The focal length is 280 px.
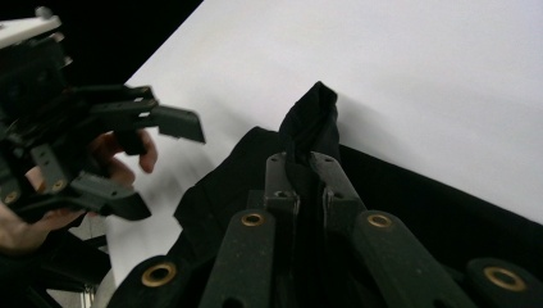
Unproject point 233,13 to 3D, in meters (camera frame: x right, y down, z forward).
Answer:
(-0.057, -0.215, 0.426)

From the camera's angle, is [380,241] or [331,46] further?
[331,46]

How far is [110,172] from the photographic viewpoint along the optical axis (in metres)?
0.228

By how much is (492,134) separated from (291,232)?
14.3cm

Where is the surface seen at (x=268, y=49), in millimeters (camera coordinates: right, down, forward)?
(-3, -119, 318)

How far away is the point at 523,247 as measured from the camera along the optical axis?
0.101m

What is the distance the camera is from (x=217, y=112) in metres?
0.308

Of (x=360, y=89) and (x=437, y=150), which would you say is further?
(x=360, y=89)

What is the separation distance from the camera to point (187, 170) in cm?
28.5

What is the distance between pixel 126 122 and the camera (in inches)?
8.19

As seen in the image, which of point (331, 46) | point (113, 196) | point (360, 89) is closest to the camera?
point (113, 196)

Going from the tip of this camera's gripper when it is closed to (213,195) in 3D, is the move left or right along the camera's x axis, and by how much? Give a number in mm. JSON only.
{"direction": "left", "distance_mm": 57}

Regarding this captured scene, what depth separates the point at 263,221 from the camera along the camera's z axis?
2.66 inches

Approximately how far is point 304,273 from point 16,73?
223 mm

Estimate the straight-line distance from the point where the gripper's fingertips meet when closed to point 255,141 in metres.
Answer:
0.132

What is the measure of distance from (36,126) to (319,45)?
0.795 ft

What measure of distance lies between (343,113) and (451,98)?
7.1cm

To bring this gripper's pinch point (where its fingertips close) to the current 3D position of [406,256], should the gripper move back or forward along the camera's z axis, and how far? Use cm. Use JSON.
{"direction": "back", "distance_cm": 5.8}

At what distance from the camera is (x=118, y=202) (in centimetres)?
14.8

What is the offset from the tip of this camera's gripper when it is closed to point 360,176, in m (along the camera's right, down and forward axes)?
(0.049, 0.008, 0.067)

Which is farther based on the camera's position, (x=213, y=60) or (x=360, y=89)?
(x=213, y=60)

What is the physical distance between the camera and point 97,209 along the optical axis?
152mm

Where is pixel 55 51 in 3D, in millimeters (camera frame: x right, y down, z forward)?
(-159, -75, 204)

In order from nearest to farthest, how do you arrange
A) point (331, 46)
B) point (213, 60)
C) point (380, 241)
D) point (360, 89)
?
1. point (380, 241)
2. point (360, 89)
3. point (331, 46)
4. point (213, 60)

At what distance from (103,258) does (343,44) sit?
0.559 meters

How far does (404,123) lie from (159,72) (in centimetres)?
41.7

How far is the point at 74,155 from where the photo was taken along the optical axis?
0.199m
